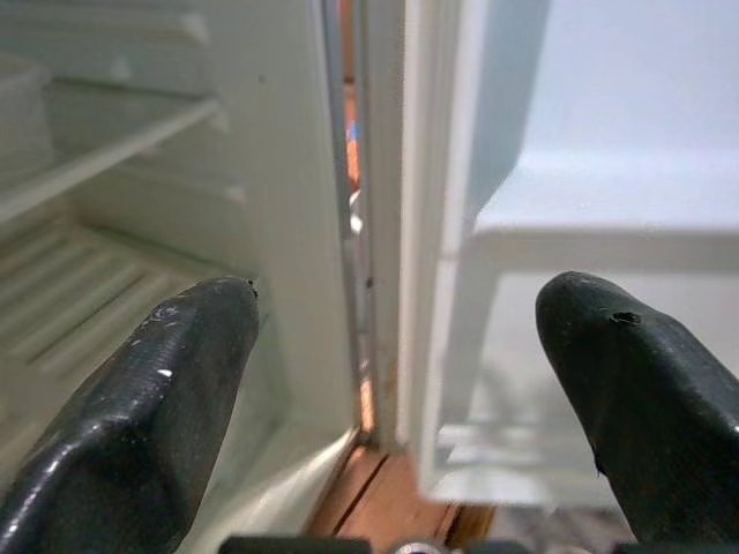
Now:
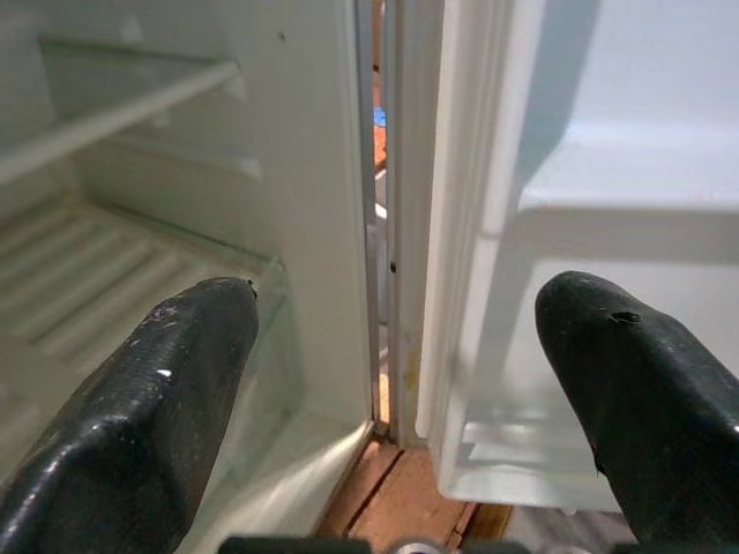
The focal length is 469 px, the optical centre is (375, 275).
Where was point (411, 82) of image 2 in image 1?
[379, 119]
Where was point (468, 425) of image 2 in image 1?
[442, 429]
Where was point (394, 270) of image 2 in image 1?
[370, 285]
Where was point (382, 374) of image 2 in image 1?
[364, 384]
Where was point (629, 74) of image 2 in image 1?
[571, 111]
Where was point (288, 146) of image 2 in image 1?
[269, 173]
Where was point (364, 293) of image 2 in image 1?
[344, 308]
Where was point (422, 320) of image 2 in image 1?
[397, 332]
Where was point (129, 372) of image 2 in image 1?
on the gripper
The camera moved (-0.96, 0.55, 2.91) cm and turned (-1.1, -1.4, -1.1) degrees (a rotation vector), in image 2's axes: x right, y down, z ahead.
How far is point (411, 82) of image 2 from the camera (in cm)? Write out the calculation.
In image 1: (379, 119)
Lens distortion: small
Without the rotation = (379, 119) rotated by (1.1, 1.4, 1.1) degrees = (394, 109)
Parallax in y = 109 - 82 = 27 px
Pixels from centre = 109 - 275 = -166 px
Depth = (focal length * move down - pixels from centre * move ahead) / parallax = (469 * 0.55 - (-166) * 2.91) / 27 = (257.95 - (-483.06)) / 27 = 741.01 / 27 = 27.4 cm
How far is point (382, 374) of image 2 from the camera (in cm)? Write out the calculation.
In image 1: (364, 384)
Lens distortion: small
Without the rotation = (364, 384) rotated by (1.1, 1.4, 1.1) degrees = (373, 374)
Parallax in x = 373 - 382 = -9 px, too small to triangulate
Depth by eye: about 49.9 cm
